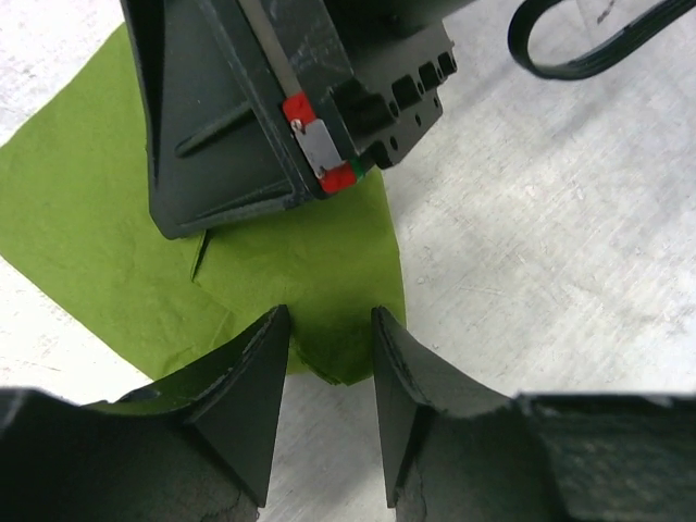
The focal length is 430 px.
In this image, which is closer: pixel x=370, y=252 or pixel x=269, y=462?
Pixel x=269, y=462
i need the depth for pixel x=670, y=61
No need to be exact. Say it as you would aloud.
Nineteen centimetres
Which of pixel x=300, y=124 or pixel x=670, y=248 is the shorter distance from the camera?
Pixel x=300, y=124
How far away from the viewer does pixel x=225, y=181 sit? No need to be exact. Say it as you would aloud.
Twelve centimetres
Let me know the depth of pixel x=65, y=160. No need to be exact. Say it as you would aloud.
Seventeen centimetres
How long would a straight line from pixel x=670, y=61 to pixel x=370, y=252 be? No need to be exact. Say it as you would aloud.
Seventeen centimetres
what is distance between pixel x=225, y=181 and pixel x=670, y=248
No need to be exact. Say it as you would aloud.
Nineteen centimetres
